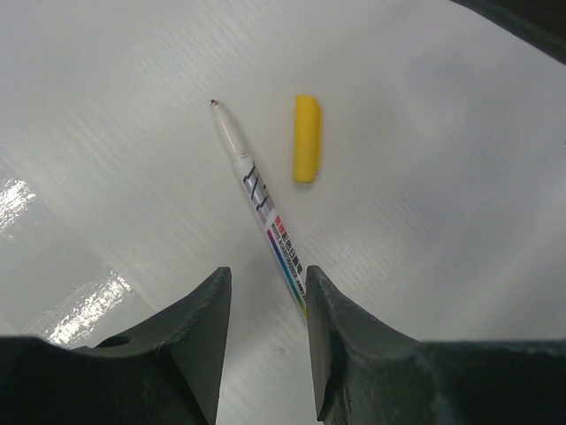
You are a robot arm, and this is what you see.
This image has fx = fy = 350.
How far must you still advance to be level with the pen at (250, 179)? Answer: Looks like 4.1cm.
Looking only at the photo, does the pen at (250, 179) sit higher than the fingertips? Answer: Yes.
